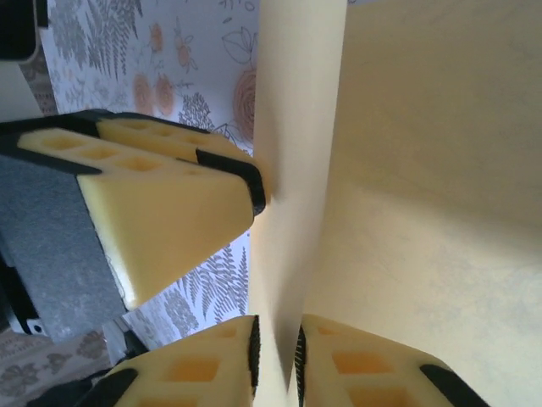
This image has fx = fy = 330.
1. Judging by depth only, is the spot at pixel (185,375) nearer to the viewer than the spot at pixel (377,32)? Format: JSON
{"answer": true}
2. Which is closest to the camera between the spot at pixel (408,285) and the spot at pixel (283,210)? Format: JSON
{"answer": "spot at pixel (283,210)"}
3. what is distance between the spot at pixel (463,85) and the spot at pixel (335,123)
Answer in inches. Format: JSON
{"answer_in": 1.9}
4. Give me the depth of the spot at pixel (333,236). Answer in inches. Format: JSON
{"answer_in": 6.0}
